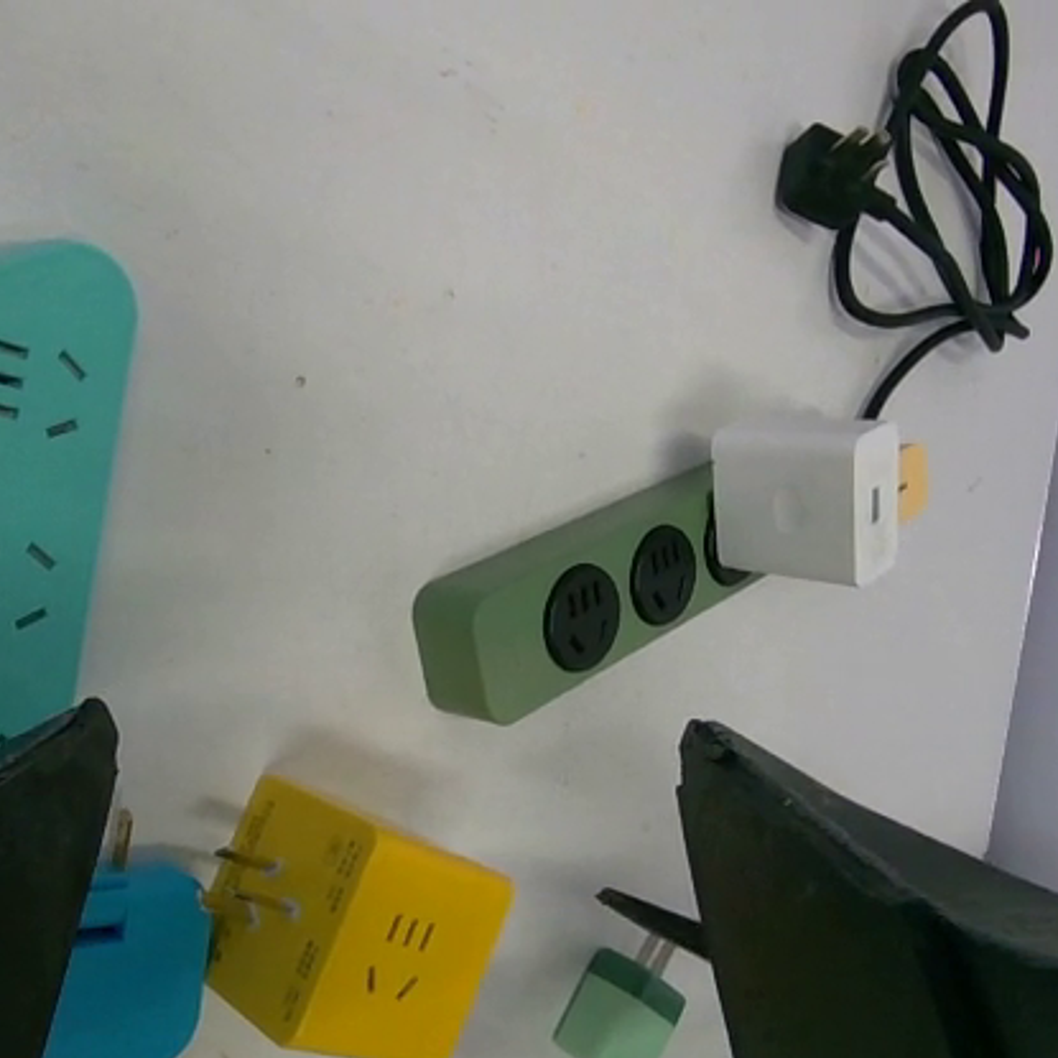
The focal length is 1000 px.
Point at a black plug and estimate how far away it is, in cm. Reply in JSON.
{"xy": [827, 172], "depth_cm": 41.2}
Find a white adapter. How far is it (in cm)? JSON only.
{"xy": [804, 485], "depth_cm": 34.1}
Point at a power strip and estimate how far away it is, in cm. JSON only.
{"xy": [536, 618], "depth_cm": 32.4}
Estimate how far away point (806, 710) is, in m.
0.50
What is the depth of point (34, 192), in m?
0.23
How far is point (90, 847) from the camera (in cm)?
14.1
